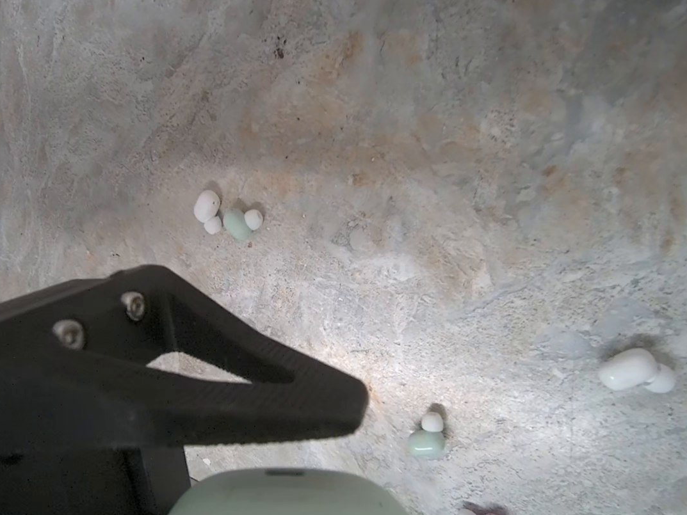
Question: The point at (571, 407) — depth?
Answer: Estimated at 23.3 centimetres.

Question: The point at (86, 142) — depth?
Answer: Estimated at 35.0 centimetres.

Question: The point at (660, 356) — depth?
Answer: Estimated at 21.6 centimetres.

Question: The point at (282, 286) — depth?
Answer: Estimated at 29.3 centimetres.

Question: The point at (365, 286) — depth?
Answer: Estimated at 26.9 centimetres.

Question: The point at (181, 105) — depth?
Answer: Estimated at 30.4 centimetres.

